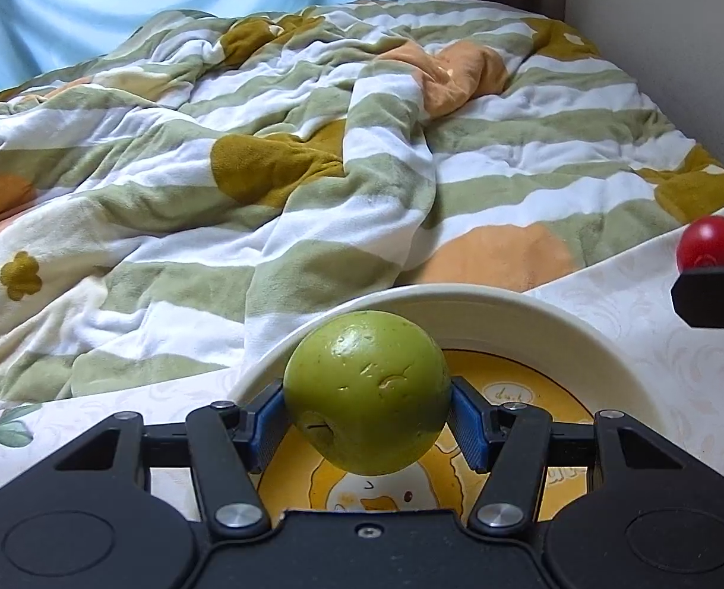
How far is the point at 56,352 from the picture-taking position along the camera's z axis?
431mm

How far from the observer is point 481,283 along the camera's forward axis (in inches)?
15.58

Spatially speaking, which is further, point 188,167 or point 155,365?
point 188,167

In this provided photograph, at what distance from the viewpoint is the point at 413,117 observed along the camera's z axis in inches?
22.22

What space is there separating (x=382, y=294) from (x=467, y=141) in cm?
49.0

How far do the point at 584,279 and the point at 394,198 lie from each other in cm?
22.7

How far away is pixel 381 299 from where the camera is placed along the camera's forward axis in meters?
0.19

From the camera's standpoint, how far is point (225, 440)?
0.286 ft

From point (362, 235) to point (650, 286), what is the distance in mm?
253

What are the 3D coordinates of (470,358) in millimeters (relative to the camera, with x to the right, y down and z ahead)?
(49, 29, 196)

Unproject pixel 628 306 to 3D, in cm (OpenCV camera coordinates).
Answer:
(15.3, 0.7, 22.1)

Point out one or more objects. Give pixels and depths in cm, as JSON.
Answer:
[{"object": "bowl", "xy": [578, 324], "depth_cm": 17.2}, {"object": "plate", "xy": [518, 306], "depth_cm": 18.1}, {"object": "green fruit", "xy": [368, 395], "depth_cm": 11.7}]

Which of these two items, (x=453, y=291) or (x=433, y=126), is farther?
(x=433, y=126)

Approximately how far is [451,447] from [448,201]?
396 millimetres

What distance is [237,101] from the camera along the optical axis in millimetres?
677

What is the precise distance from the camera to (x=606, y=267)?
0.25 m

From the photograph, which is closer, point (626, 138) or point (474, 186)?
point (474, 186)

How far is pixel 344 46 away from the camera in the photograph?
0.71 m
